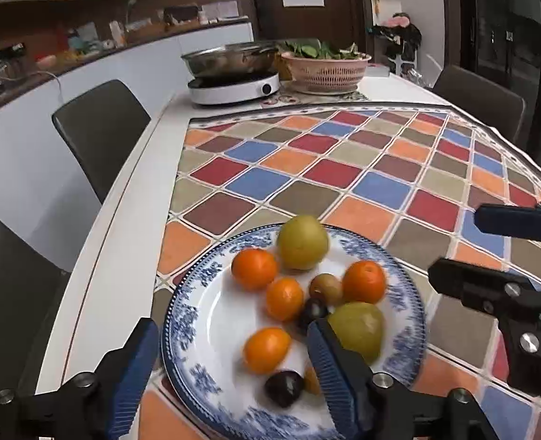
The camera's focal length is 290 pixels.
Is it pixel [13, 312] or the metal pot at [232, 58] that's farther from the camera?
metal pot at [232, 58]
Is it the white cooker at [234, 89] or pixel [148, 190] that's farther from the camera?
white cooker at [234, 89]
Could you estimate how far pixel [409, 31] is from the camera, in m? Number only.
1.60
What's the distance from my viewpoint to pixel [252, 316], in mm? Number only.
233
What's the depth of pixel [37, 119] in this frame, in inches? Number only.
30
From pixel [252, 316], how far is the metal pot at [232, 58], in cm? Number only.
62
